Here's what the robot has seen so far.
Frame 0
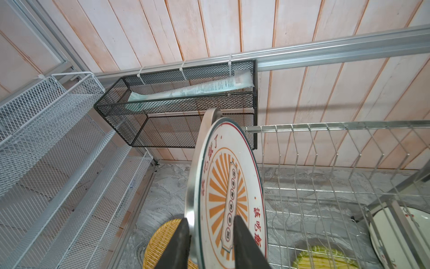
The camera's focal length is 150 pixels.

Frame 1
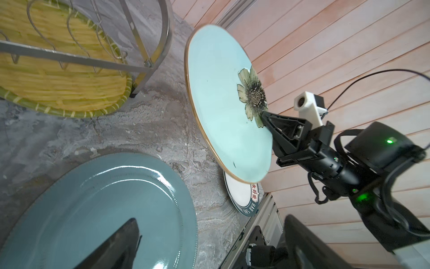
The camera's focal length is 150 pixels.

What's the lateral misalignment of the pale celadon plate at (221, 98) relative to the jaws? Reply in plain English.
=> I'd say 1.7 cm to the right.
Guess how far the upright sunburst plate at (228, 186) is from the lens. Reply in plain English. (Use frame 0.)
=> The depth is 15.5 cm.
